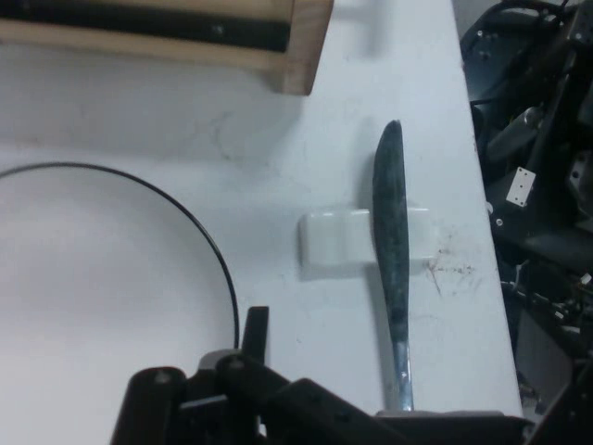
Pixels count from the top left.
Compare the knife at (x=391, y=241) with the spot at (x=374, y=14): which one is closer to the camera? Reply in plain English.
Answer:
The knife at (x=391, y=241) is in front.
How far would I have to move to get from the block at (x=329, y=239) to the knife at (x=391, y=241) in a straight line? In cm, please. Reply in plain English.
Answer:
3.3 centimetres or so.
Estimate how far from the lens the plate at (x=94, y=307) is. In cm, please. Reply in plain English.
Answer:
The plate at (x=94, y=307) sits about 29.7 centimetres away.
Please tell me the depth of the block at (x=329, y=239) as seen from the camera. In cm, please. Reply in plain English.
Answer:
29.9 centimetres or so.
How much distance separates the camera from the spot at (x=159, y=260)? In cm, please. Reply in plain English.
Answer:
Close to 30.3 centimetres.
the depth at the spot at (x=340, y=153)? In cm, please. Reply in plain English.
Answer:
32.5 centimetres.
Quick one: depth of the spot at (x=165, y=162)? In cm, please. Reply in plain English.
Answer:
Close to 31.7 centimetres.
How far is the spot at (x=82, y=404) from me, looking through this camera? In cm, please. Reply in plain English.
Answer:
Looks like 28.7 centimetres.
